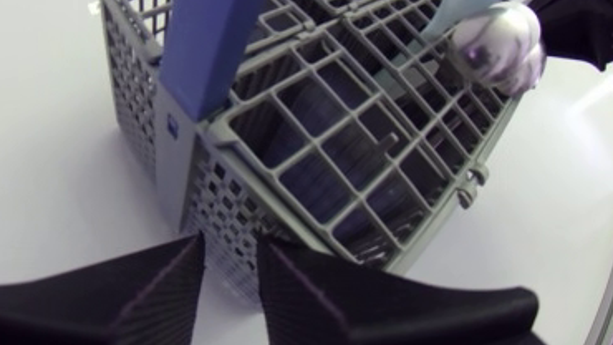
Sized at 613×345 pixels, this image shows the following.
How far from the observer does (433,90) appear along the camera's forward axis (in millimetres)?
149

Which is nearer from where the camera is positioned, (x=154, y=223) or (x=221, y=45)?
(x=221, y=45)

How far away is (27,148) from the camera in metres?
0.183

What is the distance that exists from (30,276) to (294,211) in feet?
0.528

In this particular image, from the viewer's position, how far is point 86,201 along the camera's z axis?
0.187m

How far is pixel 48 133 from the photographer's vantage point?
0.630ft

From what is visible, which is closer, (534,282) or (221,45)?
(221,45)

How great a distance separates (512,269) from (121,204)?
0.297 meters

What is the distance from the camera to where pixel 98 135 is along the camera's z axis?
20.4 cm

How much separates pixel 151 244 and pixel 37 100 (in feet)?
0.413

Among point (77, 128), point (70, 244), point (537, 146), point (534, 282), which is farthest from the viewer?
point (537, 146)

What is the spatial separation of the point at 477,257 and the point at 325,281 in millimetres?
243

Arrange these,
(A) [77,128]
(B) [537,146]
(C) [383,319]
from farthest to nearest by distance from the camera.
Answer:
(B) [537,146]
(A) [77,128]
(C) [383,319]

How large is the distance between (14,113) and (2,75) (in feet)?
0.125

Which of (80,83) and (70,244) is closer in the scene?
(70,244)

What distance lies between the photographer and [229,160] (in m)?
0.100

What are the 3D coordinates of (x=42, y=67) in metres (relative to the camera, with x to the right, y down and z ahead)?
(-0.181, -0.072, 0.206)

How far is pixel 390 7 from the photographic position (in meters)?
0.154

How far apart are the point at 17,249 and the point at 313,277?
0.185m

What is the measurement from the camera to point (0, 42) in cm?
20.0

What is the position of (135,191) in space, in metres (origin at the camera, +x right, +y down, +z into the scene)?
(-0.098, 0.012, 0.199)

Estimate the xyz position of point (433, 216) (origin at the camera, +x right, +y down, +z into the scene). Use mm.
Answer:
(41, 14, 115)

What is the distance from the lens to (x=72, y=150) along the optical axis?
0.194 metres
